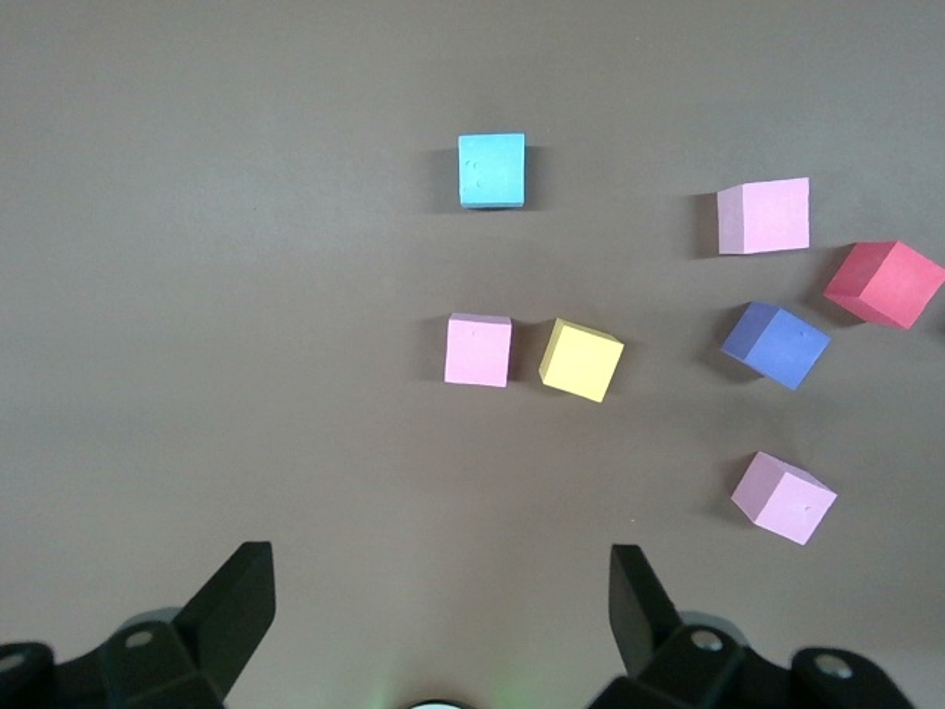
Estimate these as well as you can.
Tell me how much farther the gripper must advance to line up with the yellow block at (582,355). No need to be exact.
39 cm.
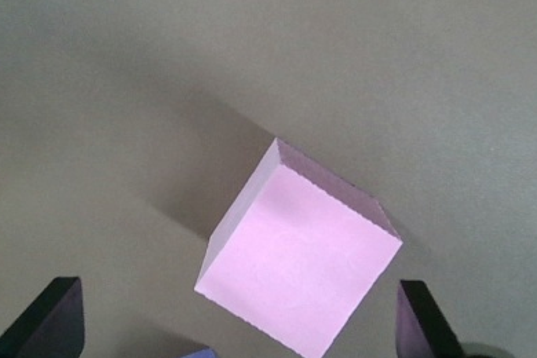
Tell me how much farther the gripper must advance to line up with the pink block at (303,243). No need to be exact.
5 cm.
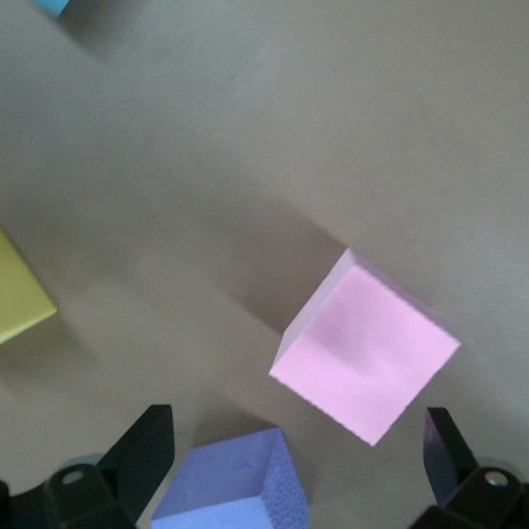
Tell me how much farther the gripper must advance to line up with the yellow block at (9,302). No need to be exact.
6 cm.
